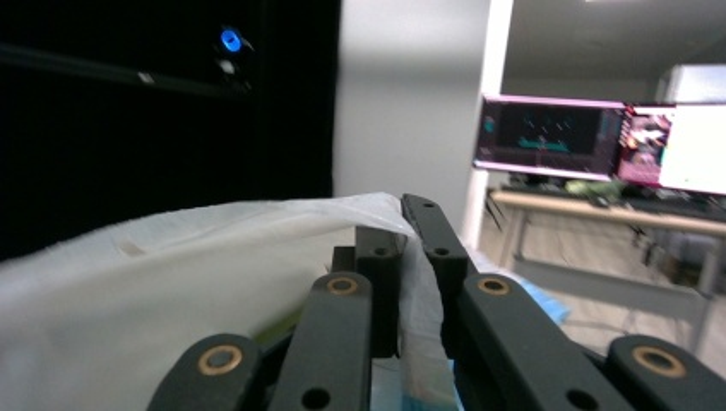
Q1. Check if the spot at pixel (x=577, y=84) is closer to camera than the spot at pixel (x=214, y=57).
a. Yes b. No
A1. b

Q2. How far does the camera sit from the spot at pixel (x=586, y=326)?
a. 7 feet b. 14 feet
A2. a

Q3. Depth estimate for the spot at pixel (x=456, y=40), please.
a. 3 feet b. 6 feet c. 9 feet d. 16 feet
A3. b

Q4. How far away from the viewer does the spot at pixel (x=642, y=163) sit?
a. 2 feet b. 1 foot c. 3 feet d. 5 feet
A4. d

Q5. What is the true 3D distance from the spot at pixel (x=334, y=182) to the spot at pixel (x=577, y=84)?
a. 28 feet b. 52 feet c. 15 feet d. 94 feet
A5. c

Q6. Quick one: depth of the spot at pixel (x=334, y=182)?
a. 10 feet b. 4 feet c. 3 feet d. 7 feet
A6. d

